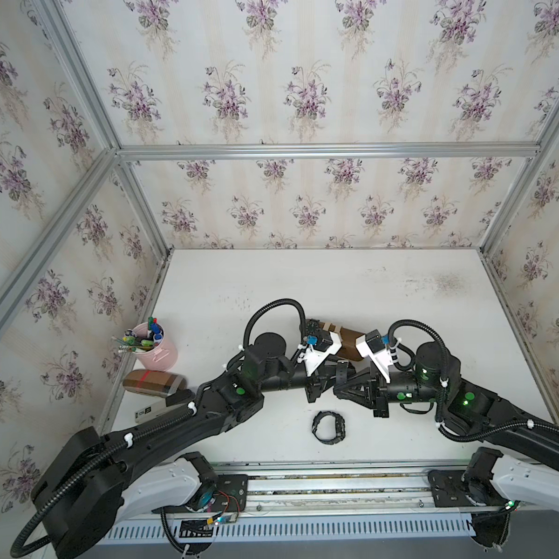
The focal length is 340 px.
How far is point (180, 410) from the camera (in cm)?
51.7
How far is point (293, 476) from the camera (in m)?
0.770
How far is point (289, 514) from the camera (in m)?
0.717
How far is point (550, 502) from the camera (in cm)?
54.7
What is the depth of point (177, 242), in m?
1.219
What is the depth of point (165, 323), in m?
1.091
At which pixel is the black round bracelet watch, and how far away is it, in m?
(340, 433), 0.783 m
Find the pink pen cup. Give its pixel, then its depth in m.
(148, 341), 0.839 m
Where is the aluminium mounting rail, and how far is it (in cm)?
(386, 488), 75.4 cm
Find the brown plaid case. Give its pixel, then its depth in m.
(152, 382), 0.866 m
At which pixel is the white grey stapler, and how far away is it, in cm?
(146, 406), 84.2 cm
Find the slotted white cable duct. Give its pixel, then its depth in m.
(112, 528), 0.443 m
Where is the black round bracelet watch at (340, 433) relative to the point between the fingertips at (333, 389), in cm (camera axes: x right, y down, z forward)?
2.1, 14.2, 12.6
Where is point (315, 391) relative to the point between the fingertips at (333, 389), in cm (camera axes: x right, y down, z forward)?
-3.6, -0.6, -3.2
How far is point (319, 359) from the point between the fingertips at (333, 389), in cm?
7.6
